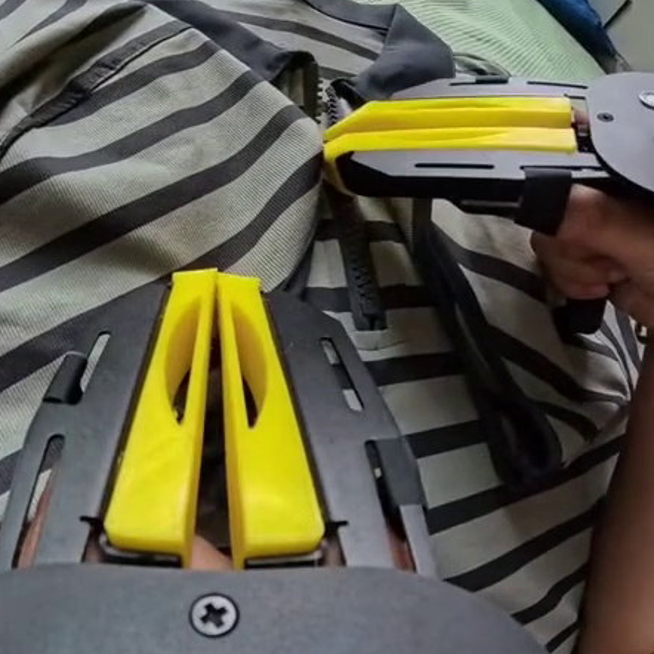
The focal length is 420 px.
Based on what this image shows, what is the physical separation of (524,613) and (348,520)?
0.703ft

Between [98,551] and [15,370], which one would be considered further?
[15,370]

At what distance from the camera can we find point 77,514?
57 mm

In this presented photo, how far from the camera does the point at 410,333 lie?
218 mm

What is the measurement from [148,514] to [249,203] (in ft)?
0.532

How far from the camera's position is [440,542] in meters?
0.187

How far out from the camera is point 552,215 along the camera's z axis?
146 mm

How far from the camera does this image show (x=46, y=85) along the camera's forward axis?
0.151 meters

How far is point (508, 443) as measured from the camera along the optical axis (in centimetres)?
22.1

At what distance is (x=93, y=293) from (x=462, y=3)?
65.6cm

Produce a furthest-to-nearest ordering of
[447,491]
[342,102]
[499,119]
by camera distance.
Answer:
[342,102] > [447,491] > [499,119]

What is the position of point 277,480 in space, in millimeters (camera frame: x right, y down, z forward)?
(-8, 28, 73)

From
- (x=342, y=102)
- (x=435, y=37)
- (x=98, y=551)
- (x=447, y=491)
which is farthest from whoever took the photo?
(x=435, y=37)

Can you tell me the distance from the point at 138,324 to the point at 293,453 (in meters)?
0.049

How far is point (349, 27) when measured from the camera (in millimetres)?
295

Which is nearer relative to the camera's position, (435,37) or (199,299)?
(199,299)

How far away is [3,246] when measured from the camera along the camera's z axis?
13.1cm

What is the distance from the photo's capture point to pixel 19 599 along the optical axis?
40 mm

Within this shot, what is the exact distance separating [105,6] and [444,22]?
1.345 ft

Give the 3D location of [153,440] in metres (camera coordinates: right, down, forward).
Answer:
(-0.032, 0.022, 0.073)

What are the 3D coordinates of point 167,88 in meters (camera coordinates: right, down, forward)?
(-0.080, -0.129, 0.188)

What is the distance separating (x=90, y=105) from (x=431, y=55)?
0.291m
